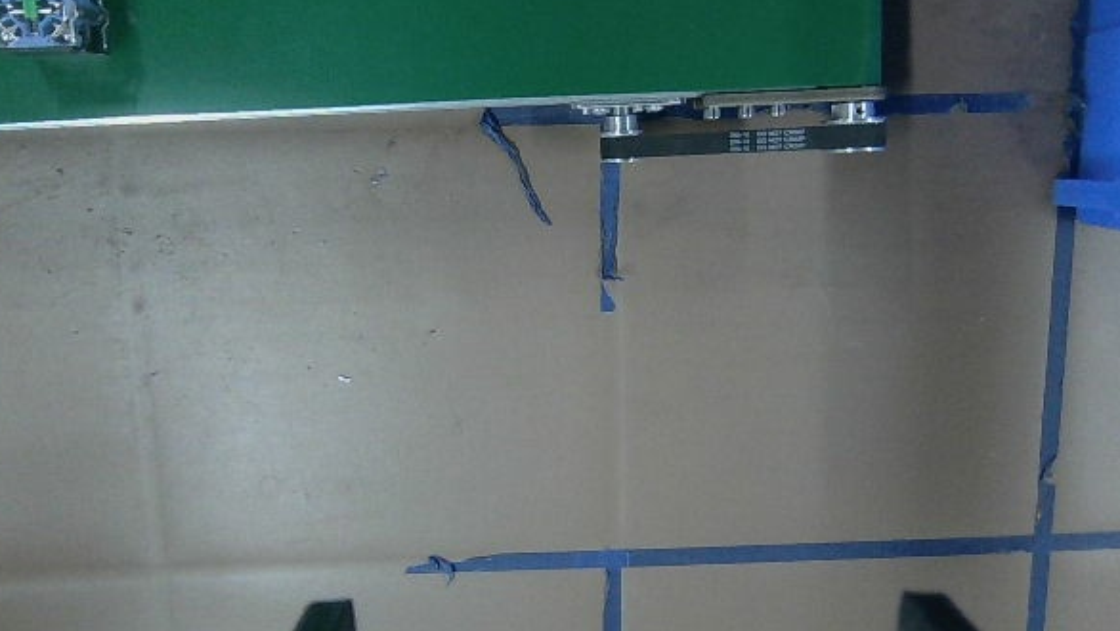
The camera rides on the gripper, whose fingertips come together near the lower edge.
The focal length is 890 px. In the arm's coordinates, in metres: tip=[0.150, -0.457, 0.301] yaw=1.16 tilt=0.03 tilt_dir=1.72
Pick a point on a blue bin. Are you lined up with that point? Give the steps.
Blue bin: at (1115, 192)
Spot straight below the gripper: (566, 350)
Offset right in the image: about 0.253 m
Offset up in the image: about 0.076 m
Image right, in the arm's axes = (cos(yaw), sin(yaw)) = (cos(1.16), sin(1.16)) = (0.399, 0.917)
Image up, in the arm's axes = (-sin(yaw), cos(yaw)) = (-0.917, 0.399)
Move = offset right * image right + offset up * image up = 0.253 * (0.399, 0.917) + 0.076 * (-0.917, 0.399) = (0.031, 0.262) m
New position = tip + move = (0.150, -0.457) + (0.031, 0.262) = (0.181, -0.195) m
Distance to move = sqrt(0.031^2 + 0.262^2) = 0.264 m
Lined up (within 0.02 m)? 0.264 >= 0.02, so no
